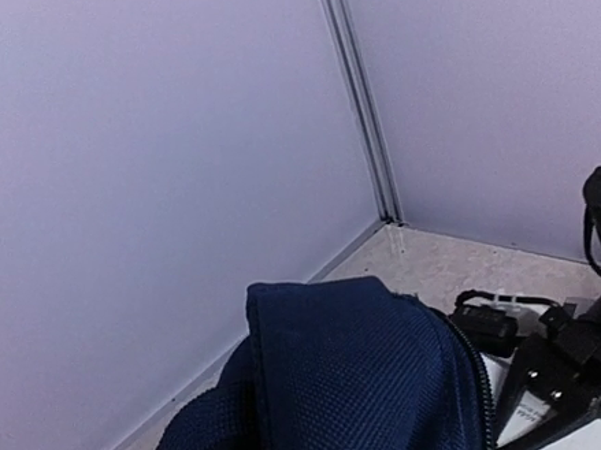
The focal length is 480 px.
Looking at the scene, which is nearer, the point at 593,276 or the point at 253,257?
the point at 593,276

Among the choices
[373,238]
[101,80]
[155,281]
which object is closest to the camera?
[101,80]

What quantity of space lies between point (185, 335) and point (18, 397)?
10.02 inches

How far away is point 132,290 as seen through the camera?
603 millimetres

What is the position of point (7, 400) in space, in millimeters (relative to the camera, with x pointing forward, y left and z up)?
(489, 362, -205)

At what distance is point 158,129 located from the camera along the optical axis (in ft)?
1.976

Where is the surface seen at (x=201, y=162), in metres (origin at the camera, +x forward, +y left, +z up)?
(0.655, 0.136, 0.087)

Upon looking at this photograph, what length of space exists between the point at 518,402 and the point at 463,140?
0.577 m

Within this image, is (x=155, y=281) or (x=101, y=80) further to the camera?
(x=155, y=281)

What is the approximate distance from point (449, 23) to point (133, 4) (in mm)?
447

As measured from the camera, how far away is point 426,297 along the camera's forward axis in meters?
0.669

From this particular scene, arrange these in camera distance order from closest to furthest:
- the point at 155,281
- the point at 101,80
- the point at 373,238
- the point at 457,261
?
the point at 101,80 → the point at 155,281 → the point at 457,261 → the point at 373,238

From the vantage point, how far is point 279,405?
82 mm

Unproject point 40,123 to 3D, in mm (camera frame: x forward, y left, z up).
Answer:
(497, 299, 121)

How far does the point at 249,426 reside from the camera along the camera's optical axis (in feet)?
0.305

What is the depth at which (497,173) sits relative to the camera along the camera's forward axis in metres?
0.736

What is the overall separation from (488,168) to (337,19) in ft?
1.174

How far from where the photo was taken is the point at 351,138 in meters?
0.860

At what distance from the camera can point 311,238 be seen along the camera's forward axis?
82.0 cm

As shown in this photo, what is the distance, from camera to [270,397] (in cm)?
8.4

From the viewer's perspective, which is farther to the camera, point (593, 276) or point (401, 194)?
point (401, 194)

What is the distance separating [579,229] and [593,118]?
18.6cm

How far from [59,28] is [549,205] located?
0.732 metres
